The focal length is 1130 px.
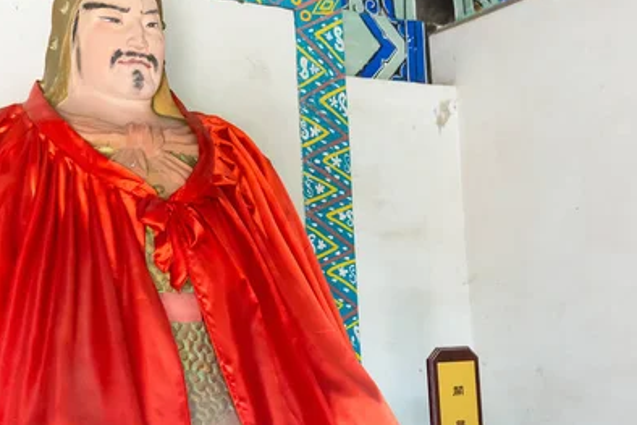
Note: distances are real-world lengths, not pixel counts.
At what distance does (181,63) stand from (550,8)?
0.97 meters

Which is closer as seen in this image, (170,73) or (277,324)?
(277,324)

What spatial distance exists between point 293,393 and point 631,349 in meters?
1.16

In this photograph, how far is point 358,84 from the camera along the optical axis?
3.03 metres

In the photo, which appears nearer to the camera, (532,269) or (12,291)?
(12,291)

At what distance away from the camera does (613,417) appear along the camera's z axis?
2657mm

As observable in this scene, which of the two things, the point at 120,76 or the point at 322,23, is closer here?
the point at 120,76

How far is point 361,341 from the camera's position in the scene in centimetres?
293

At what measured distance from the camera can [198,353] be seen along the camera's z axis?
1.74m

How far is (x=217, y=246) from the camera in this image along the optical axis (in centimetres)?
182

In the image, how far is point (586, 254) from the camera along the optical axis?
2.74 metres

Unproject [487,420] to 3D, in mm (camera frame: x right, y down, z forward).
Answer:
(446, 552, 3008)

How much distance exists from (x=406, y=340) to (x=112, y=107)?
1.35 metres

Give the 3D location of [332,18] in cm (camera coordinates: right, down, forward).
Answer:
(3, -48, 280)

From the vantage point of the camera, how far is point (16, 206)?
172cm

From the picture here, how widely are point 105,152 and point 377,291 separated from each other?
4.22ft

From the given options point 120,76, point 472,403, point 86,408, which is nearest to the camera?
point 86,408

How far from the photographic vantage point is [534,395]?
2.88 meters

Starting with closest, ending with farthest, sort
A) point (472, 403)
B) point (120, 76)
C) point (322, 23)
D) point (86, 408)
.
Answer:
point (86, 408), point (120, 76), point (472, 403), point (322, 23)

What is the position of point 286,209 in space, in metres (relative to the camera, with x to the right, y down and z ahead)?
(-0.06, -0.01, 2.01)

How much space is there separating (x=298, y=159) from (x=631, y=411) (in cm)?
96

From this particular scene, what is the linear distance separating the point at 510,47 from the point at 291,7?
629 mm

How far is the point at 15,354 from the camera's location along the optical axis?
1556 mm
